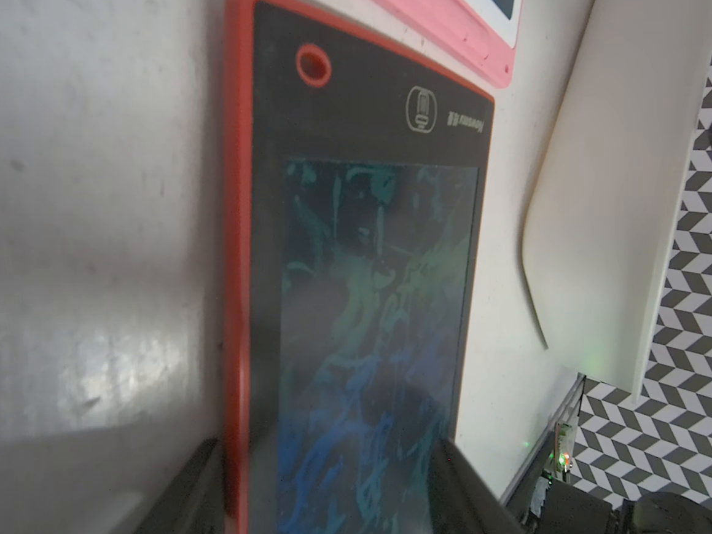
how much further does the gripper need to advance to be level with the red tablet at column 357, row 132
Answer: 0.033 meters
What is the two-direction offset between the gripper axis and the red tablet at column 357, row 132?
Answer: 0.014 meters to the right and 0.064 meters up
